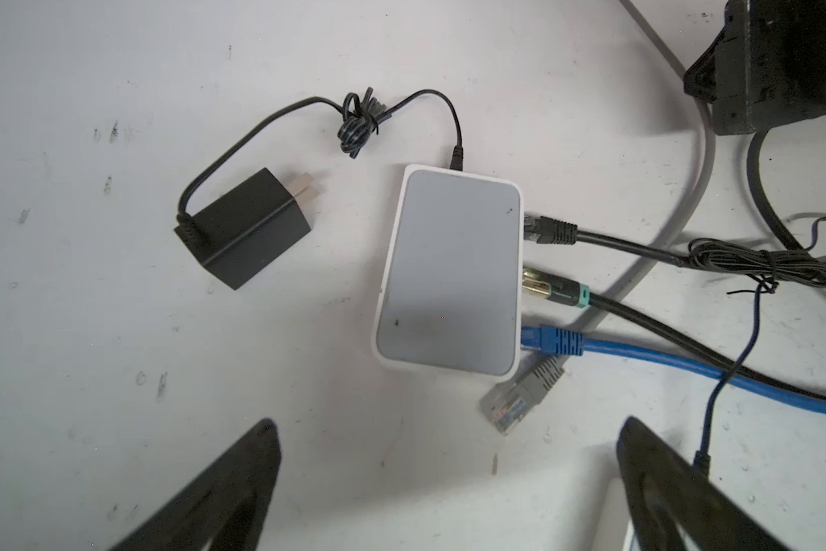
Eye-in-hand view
**Trimming the image upward from its lower edge, which of the grey plug located at 524,394 or the switch located at 452,273 is the last to be trimmed off?**
the switch

**From the camera's view, which side of the grey plug located at 524,394, left or right, is farther from the gripper?**
right

